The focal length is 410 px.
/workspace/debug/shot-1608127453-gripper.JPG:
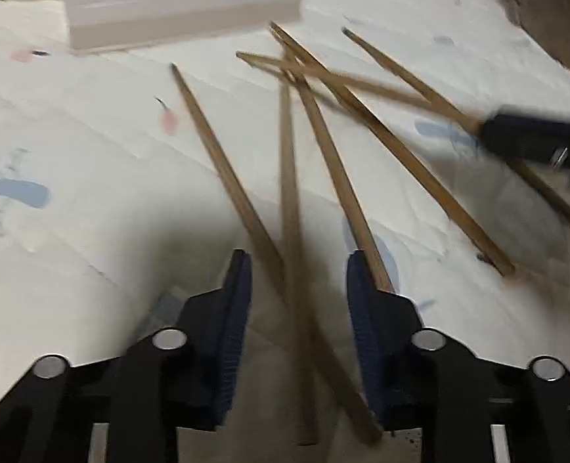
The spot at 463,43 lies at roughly 32.8 centimetres from the camera.
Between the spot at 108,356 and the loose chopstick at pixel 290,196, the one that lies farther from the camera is the loose chopstick at pixel 290,196.
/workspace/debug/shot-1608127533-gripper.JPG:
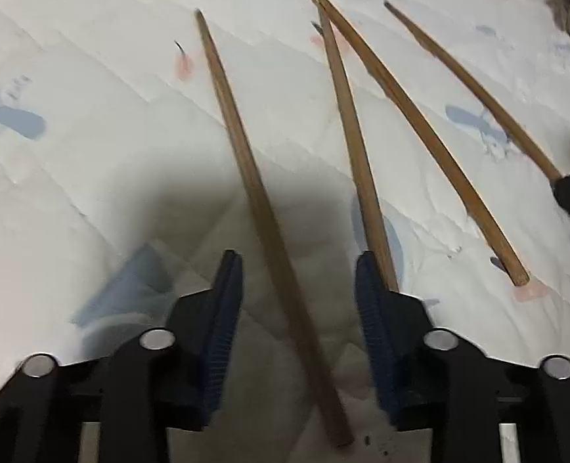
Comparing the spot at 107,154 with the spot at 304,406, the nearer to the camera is the spot at 304,406.
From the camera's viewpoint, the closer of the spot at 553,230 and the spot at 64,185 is the spot at 64,185.
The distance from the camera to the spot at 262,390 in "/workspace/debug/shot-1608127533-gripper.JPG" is 12.5 centimetres.
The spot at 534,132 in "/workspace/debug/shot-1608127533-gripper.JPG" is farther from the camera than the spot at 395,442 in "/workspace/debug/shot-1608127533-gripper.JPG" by 10.1 centimetres.
